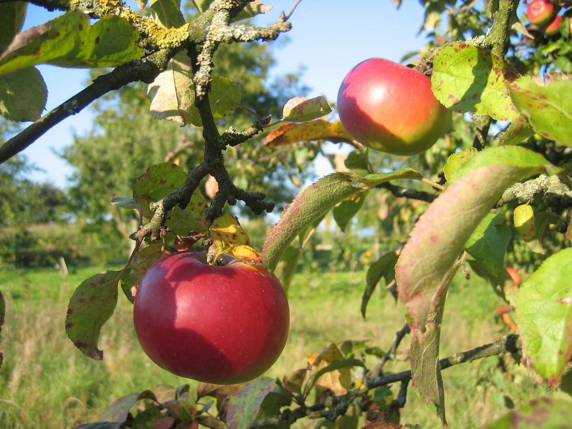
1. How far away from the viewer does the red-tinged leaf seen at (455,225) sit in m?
0.198
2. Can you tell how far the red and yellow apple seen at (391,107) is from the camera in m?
0.361
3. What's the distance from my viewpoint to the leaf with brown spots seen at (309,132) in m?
0.401
